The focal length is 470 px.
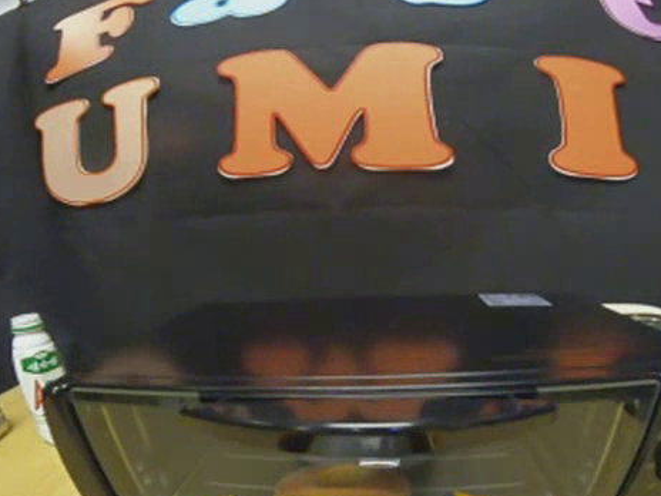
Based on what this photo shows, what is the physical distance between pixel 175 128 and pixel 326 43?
0.299m

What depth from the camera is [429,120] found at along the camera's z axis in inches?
27.41

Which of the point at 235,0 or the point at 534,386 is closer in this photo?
the point at 534,386

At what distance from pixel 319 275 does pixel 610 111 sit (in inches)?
23.17

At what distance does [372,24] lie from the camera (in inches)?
27.20

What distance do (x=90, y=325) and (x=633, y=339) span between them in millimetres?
912

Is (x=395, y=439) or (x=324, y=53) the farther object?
(x=324, y=53)

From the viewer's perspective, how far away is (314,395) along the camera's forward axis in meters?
0.186

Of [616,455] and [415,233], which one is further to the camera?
[415,233]

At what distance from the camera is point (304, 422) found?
0.176 meters

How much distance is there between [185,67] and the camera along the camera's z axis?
2.436 feet

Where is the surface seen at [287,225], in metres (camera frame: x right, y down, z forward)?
(-0.069, -0.042, 0.750)

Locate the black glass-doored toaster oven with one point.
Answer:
[405,425]

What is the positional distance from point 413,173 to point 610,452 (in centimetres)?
58.8

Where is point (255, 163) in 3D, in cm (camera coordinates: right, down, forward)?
(-12.0, -16.2, 74.6)

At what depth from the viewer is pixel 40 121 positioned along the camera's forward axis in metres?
0.800

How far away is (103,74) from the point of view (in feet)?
2.522

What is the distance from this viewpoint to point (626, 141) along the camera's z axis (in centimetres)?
65.3
